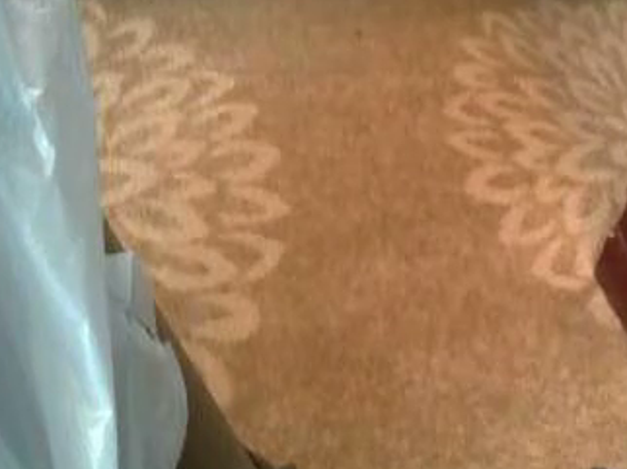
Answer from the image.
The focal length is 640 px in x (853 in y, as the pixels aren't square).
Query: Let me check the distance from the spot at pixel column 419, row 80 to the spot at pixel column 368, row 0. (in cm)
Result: 11.6 cm
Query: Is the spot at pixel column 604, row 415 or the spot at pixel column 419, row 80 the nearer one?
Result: The spot at pixel column 604, row 415
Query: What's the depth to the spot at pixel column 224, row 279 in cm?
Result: 47.5 cm
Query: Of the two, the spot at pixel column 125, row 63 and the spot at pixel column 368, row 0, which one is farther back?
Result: The spot at pixel column 368, row 0
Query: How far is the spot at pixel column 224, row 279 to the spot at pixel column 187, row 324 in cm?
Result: 3.8 cm
